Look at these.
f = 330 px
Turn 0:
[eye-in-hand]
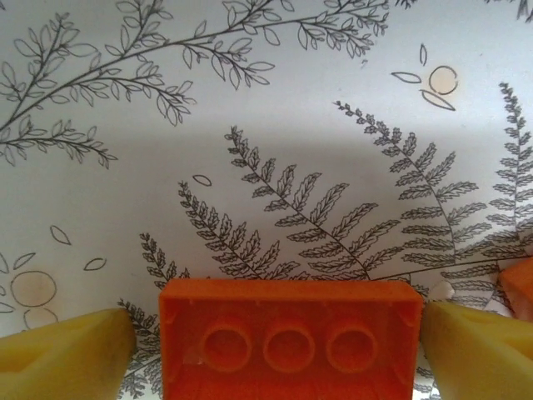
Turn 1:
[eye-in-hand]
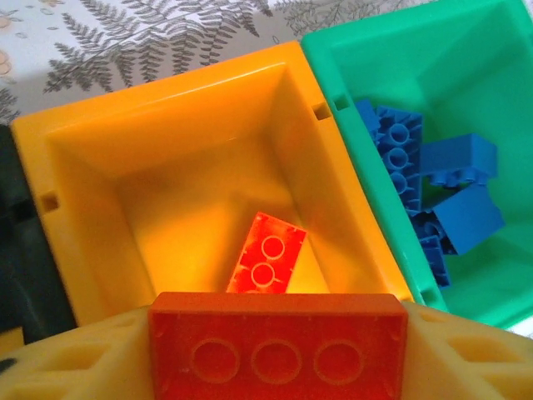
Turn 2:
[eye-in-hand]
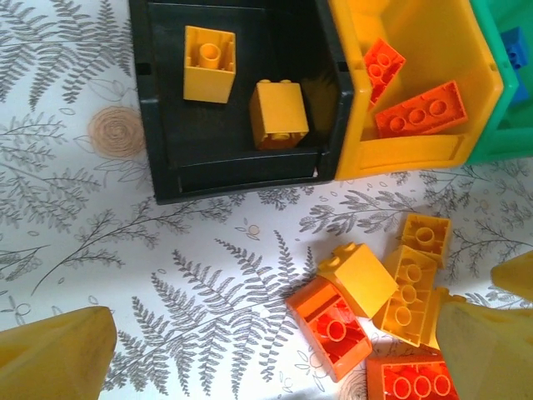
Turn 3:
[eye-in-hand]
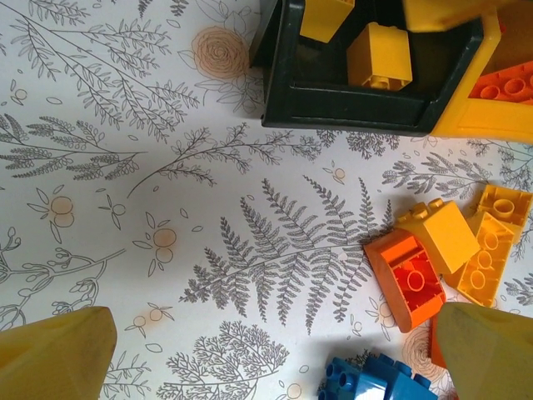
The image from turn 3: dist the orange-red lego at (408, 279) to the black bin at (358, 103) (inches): 4.6
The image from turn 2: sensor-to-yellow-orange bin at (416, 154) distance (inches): 9.6
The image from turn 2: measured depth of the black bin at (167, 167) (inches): 7.1
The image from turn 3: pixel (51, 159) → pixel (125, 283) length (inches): 3.2
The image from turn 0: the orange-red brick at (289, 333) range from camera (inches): 3.3
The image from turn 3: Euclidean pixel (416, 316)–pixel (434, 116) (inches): 5.1
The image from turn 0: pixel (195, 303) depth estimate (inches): 3.3
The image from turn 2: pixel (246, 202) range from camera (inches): 9.4
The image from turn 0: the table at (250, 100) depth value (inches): 3.3
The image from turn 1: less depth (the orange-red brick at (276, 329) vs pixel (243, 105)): orange-red brick at (276, 329)
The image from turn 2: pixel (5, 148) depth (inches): 8.0
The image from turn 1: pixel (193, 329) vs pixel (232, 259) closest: pixel (193, 329)
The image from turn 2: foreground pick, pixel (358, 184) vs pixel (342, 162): pixel (342, 162)
